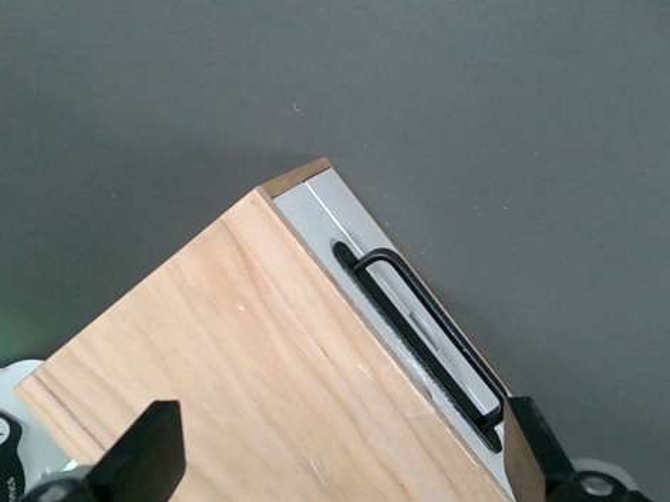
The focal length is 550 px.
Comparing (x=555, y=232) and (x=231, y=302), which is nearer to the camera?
(x=231, y=302)

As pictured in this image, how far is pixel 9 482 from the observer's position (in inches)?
22.68

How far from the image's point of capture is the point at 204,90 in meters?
0.566

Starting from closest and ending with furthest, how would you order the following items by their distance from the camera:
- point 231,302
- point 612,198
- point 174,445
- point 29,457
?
point 174,445, point 231,302, point 612,198, point 29,457

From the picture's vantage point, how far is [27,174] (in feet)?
2.071

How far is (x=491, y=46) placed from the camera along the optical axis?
0.499m

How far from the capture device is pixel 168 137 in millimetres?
587

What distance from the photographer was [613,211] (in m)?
0.515

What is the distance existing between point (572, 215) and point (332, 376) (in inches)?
11.82

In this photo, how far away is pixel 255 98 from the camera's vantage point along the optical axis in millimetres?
558

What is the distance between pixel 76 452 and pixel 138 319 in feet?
0.417

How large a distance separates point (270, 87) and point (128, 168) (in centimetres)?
18.2

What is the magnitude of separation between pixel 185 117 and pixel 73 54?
5.32 inches

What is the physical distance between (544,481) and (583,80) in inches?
18.49

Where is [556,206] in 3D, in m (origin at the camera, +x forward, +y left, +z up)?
(0.525, -0.219, 0.043)

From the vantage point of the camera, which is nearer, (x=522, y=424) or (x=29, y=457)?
(x=522, y=424)

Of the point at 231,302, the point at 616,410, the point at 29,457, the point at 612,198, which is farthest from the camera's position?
the point at 29,457

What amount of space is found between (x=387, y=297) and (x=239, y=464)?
0.534ft

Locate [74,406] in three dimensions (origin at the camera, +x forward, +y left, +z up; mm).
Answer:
(432, 193, -115)

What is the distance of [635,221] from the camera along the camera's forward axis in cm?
51.3

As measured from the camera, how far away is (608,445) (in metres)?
0.579

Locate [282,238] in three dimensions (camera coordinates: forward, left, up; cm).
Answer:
(36.3, 3.4, 0.9)

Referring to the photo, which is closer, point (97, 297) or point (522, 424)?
point (522, 424)
